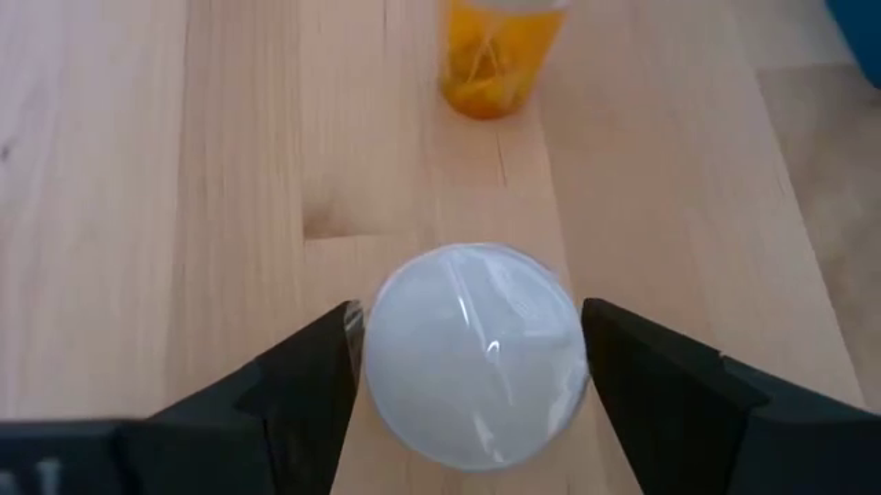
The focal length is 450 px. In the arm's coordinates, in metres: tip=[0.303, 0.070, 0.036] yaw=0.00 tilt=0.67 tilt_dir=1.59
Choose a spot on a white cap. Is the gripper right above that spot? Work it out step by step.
White cap: at (472, 354)
Going straight down, the gripper lands at: (484, 324)
Offset right in the image: about -0.004 m
Offset up in the image: about -0.009 m
Image right, in the arm's axes = (cos(yaw), sin(yaw)) = (cos(0.00), sin(0.00)) = (1.000, 0.000)
Image up, in the arm's axes = (-sin(yaw), cos(yaw)) = (0.000, 1.000)
Move = offset right * image right + offset up * image up = -0.004 * (1.000, 0.000) + (-0.009) * (0.000, 1.000) = (-0.004, -0.009) m
New position = tip + move = (0.303, 0.070) + (-0.004, -0.009) = (0.299, 0.061) m
Distance to move = sqrt((-0.004)^2 + (-0.009)^2) = 0.010 m
Lined up (within 0.02 m)? 0.010 < 0.02, so yes
